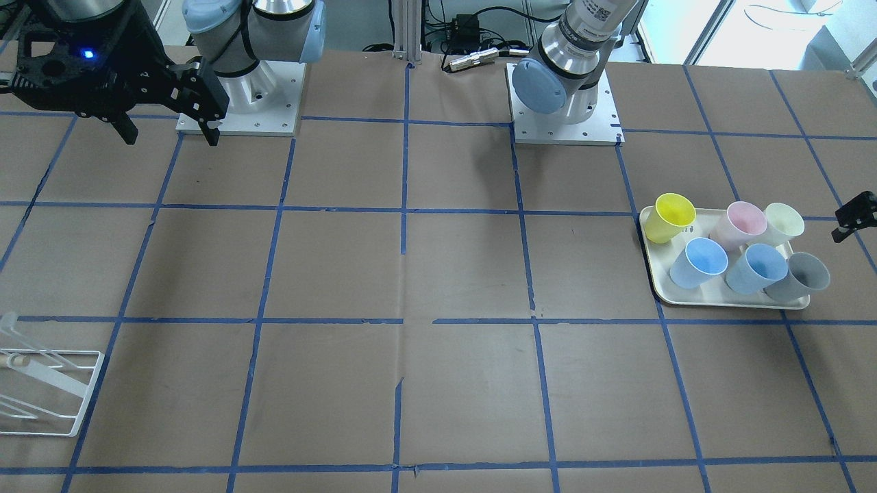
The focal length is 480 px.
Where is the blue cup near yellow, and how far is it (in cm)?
(686, 271), 86.1 cm
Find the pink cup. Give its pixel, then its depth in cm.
(743, 221), 93.8 cm
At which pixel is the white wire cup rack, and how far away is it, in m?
(77, 369), 0.779 m
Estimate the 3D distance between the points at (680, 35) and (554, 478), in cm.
261.2
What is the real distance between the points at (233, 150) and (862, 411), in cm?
127.7
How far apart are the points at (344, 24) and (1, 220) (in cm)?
177.3
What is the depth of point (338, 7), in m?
2.35
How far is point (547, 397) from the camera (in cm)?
79.8
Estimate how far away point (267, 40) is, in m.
0.92
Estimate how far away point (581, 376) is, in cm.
82.2
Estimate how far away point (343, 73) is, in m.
1.16
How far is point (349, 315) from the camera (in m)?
0.85
